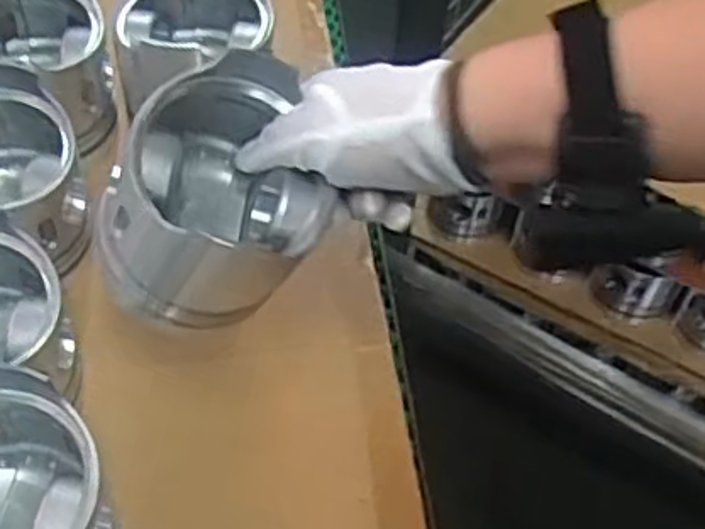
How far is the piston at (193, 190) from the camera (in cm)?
47.0
